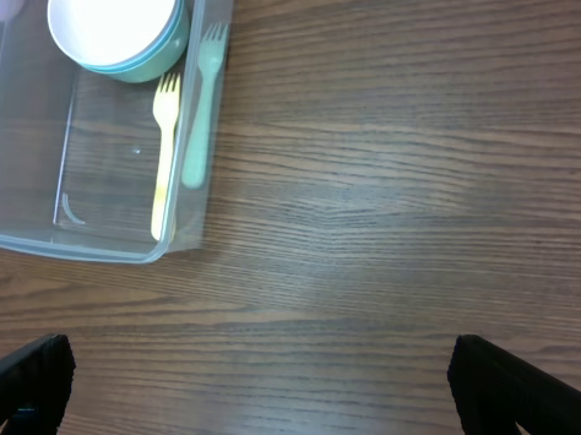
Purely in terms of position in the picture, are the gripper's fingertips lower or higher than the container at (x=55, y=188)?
Lower
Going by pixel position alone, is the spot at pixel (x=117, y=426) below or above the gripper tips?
Below
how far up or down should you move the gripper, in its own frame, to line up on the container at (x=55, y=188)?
2.8 in down
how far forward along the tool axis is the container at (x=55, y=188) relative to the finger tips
11.9 in
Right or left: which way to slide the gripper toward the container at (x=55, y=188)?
Left
